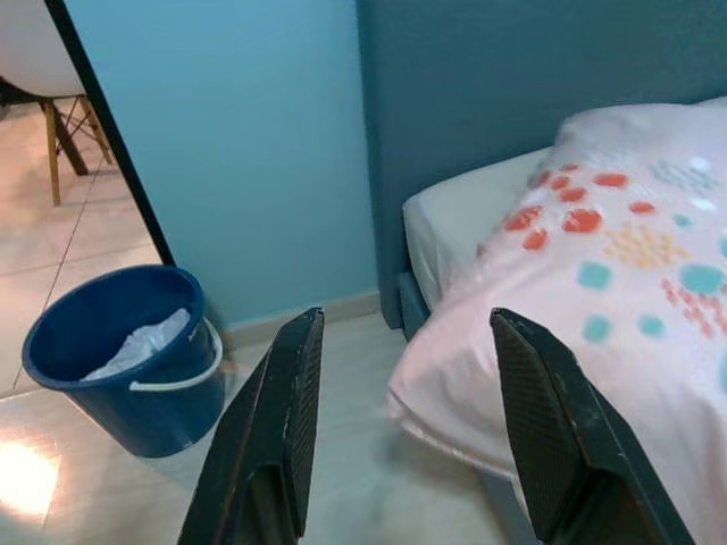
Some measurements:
The spot at column 691, row 425 — depth, in centimeters?
Answer: ~29.6cm
The spot at column 361, row 85 — depth, in centimeters?
Answer: ~80.2cm
The spot at column 24, row 523 — depth, in centimeters?
Answer: ~82.4cm
The spot at column 159, row 207 — depth, in centimeters?
Answer: ~84.7cm
The spot at column 108, row 354 — depth, in centimeters?
Answer: ~93.5cm
